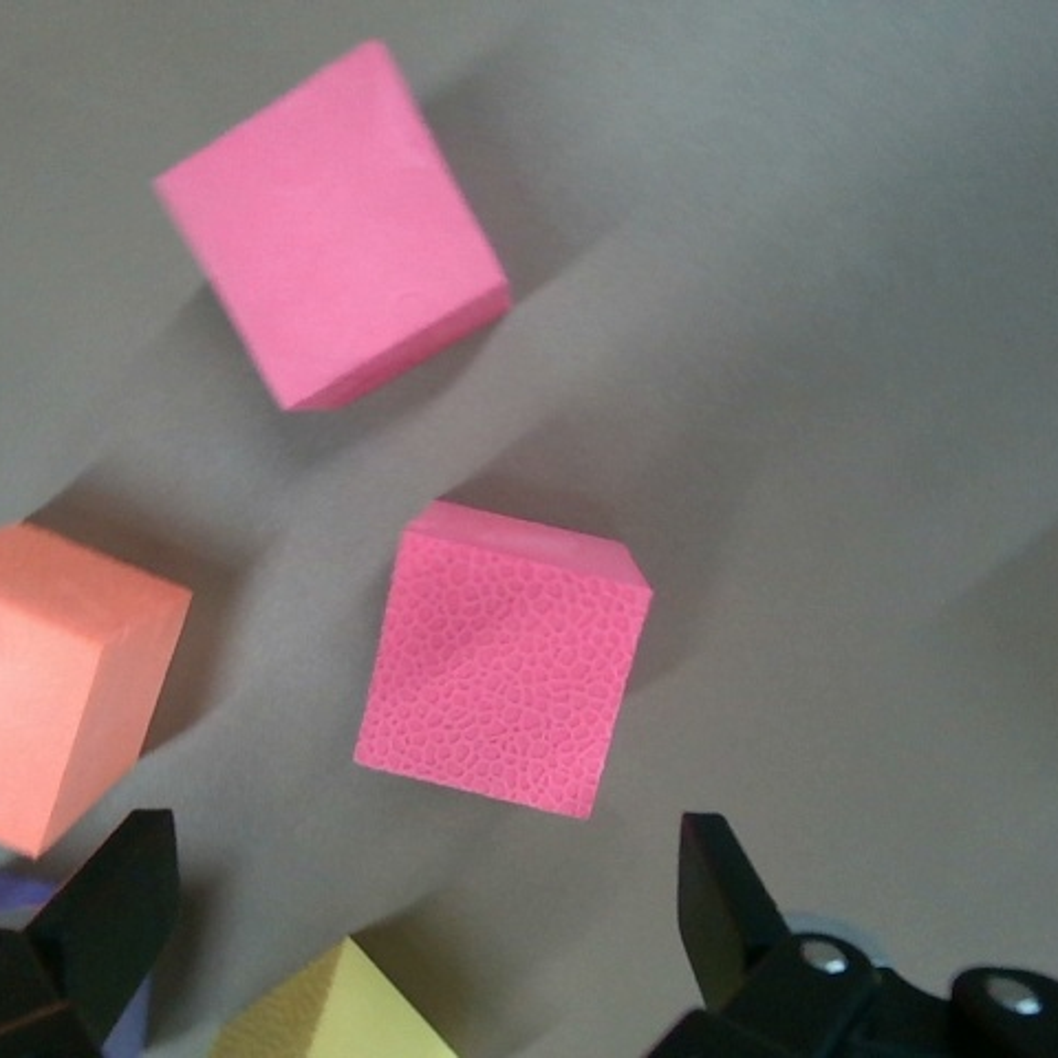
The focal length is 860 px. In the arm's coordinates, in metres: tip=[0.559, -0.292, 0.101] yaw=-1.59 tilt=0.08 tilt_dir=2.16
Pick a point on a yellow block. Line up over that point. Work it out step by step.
Yellow block: pixel (338, 1008)
Going straight down, the gripper lands at: (450, 769)
Offset right in the picture: about -0.038 m
Offset up in the picture: about -0.089 m
Picture right, in the arm's axes = (cos(yaw), sin(yaw)) = (cos(-1.59), sin(-1.59)) = (-0.019, -1.000)
Picture up, in the arm's axes = (-sin(yaw), cos(yaw)) = (1.000, -0.019)
Move = offset right * picture right + offset up * picture up = -0.038 * (-0.019, -1.000) + (-0.089) * (1.000, -0.019) = (-0.088, 0.040) m
Target = tip + move = (0.559, -0.292) + (-0.088, 0.040) = (0.471, -0.252) m
Length of the move = sqrt((-0.088)^2 + 0.040^2) = 0.097 m
Lined up already (within 0.02 m)? 0.097 >= 0.02, so no
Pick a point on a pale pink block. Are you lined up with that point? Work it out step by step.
Pale pink block: pixel (325, 219)
Going straight down, the gripper lands at: (450, 769)
Offset right in the picture: about -0.024 m
Offset up in the picture: about 0.130 m
Picture right, in the arm's axes = (cos(yaw), sin(yaw)) = (cos(-1.59), sin(-1.59)) = (-0.019, -1.000)
Picture up, in the arm's axes = (-sin(yaw), cos(yaw)) = (1.000, -0.019)
Move = offset right * picture right + offset up * picture up = -0.024 * (-0.019, -1.000) + 0.130 * (1.000, -0.019) = (0.130, 0.022) m
Target = tip + move = (0.559, -0.292) + (0.130, 0.022) = (0.689, -0.270) m
Length of the move = sqrt(0.130^2 + 0.022^2) = 0.132 m
Lined up (within 0.02 m)? 0.132 >= 0.02, so no
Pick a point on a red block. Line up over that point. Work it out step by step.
Red block: pixel (16, 649)
Going straight down, the gripper lands at: (450, 769)
Offset right in the picture: about -0.109 m
Offset up in the picture: about 0.030 m
Picture right, in the arm's axes = (cos(yaw), sin(yaw)) = (cos(-1.59), sin(-1.59)) = (-0.019, -1.000)
Picture up, in the arm's axes = (-sin(yaw), cos(yaw)) = (1.000, -0.019)
Move = offset right * picture right + offset up * picture up = -0.109 * (-0.019, -1.000) + 0.030 * (1.000, -0.019) = (0.032, 0.108) m
Target = tip + move = (0.559, -0.292) + (0.032, 0.108) = (0.591, -0.184) m
Length of the move = sqrt(0.032^2 + 0.108^2) = 0.113 m
Lined up already (within 0.02 m)? 0.113 >= 0.02, so no
